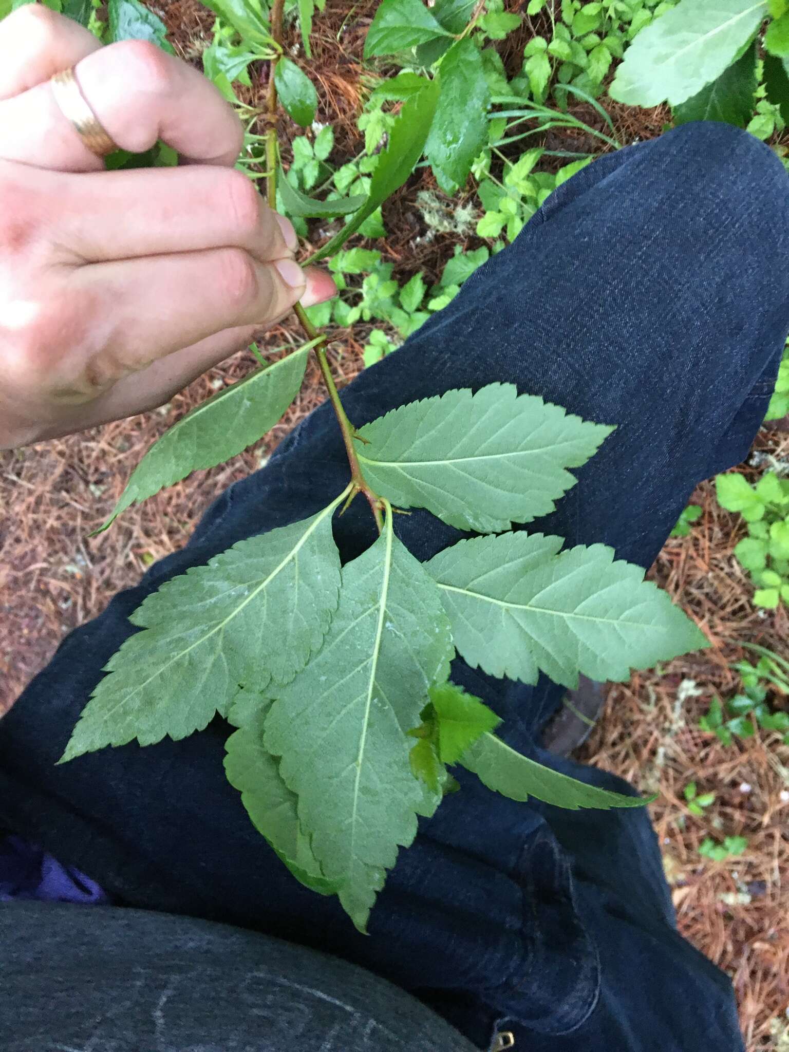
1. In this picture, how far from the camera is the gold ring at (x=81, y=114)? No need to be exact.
0.19 m
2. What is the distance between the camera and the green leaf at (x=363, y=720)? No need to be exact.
0.20 m
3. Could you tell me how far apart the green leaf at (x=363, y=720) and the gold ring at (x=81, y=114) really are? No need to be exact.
0.15 m
